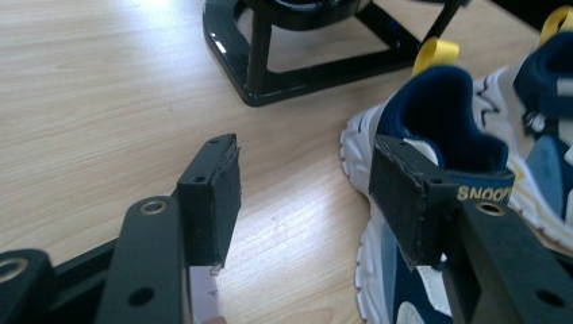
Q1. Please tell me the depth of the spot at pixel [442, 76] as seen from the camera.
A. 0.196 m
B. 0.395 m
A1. A. 0.196 m

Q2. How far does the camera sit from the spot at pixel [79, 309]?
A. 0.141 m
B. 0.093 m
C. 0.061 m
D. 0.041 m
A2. C. 0.061 m

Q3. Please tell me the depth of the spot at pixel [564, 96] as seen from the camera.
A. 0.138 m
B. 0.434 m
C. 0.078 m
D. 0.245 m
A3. D. 0.245 m

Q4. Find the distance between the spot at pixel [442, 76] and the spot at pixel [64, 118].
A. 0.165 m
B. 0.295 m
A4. B. 0.295 m

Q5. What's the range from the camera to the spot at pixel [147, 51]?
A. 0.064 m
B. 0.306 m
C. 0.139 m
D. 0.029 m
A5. B. 0.306 m

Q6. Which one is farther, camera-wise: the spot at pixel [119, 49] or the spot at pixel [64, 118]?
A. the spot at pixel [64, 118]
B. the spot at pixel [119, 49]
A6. B. the spot at pixel [119, 49]

